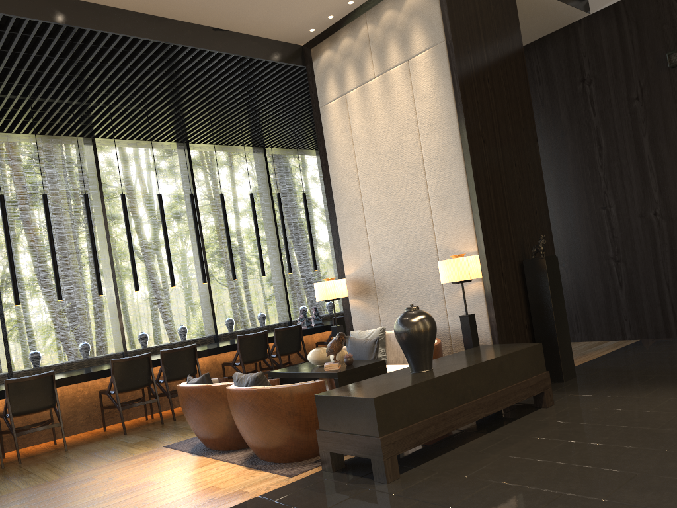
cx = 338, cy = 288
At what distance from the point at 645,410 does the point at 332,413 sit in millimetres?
2273

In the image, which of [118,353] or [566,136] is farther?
[118,353]

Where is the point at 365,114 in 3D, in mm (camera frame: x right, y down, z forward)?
(301, -1910, 6431)

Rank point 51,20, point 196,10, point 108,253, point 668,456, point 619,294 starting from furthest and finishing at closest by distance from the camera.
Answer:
point 108,253, point 619,294, point 196,10, point 51,20, point 668,456

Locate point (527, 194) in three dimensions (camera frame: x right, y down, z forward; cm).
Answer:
(194, -97, 603)

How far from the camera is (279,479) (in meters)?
3.91

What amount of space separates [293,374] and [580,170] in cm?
495

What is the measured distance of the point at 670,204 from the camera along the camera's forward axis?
6.99m

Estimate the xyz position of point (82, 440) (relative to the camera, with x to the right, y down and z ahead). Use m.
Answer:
(-2.80, 1.66, 6.41)

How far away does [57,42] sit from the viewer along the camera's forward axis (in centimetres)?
604

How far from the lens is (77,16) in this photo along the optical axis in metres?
5.33

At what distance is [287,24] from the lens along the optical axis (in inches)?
255

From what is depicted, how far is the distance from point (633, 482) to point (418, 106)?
13.5 feet

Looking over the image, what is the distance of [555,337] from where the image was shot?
219 inches

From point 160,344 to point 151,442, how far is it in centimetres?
333

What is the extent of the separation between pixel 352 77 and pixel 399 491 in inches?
187

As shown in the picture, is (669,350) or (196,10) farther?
(669,350)

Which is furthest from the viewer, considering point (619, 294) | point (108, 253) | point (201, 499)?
point (108, 253)

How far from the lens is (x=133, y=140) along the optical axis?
8.90 m

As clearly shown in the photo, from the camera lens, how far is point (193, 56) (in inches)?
254

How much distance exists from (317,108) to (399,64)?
1.35 meters

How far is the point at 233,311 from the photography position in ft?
32.1

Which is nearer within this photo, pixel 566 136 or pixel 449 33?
pixel 449 33
